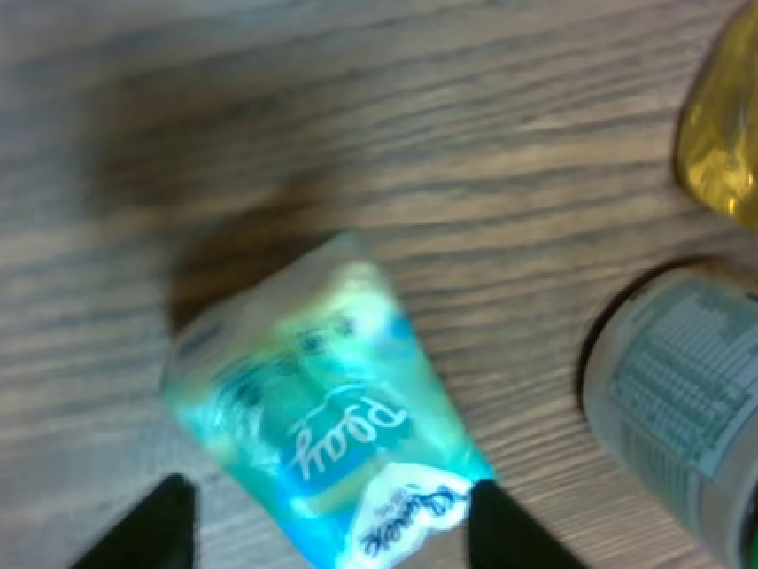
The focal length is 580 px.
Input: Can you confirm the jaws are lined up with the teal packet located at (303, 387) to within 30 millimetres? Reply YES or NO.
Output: YES
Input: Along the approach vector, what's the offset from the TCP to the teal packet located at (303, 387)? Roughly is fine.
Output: 2 centimetres from the fingertips.
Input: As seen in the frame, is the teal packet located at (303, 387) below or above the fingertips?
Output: In the frame, the teal packet located at (303, 387) is above the fingertips.
